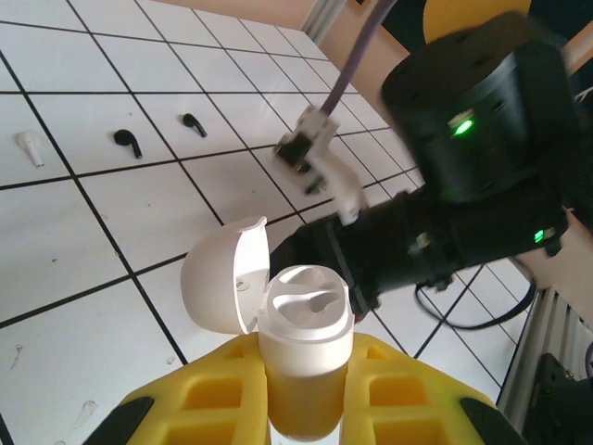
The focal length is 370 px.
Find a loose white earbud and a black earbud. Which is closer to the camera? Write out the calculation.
Loose white earbud: pixel (30, 148), depth ≈ 28.5 cm
Black earbud: pixel (128, 143), depth ≈ 34.6 cm
Depths: 28.5 < 34.6
Answer: loose white earbud
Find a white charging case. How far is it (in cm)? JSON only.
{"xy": [306, 325], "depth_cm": 7.5}
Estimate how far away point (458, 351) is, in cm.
42.4
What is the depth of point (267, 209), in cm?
39.9
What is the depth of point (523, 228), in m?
0.185
